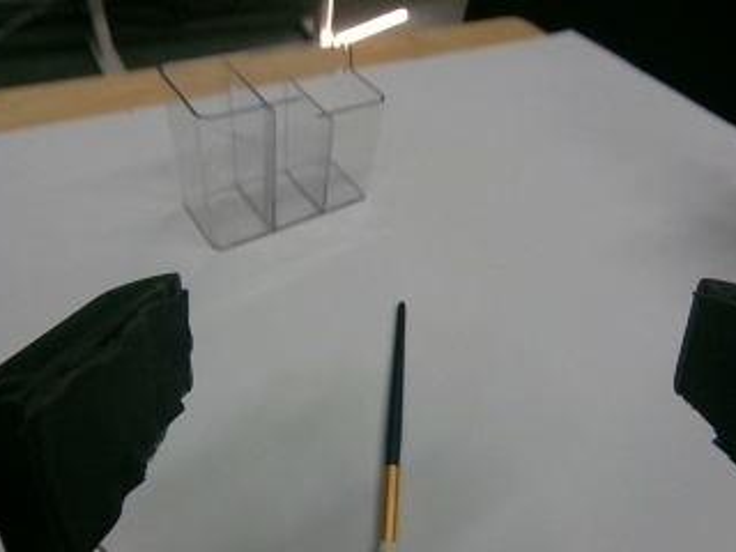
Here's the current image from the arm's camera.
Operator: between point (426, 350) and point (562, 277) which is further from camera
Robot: Point (562, 277)
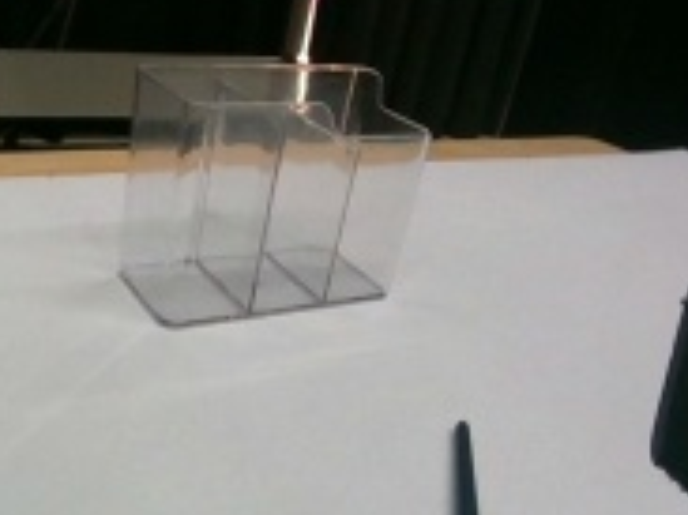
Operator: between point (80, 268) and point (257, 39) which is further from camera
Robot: Point (257, 39)
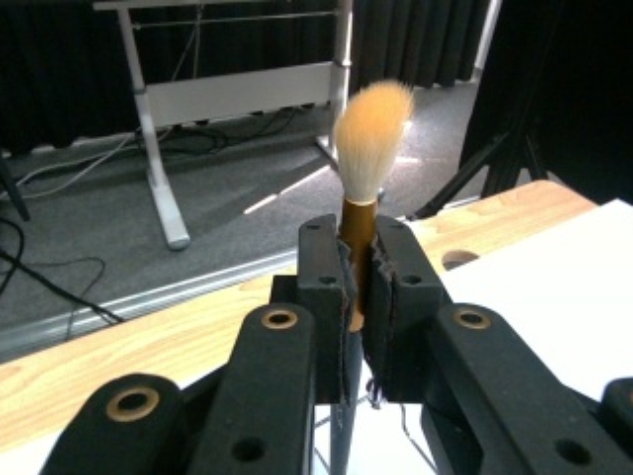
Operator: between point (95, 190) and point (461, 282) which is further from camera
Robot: Point (95, 190)
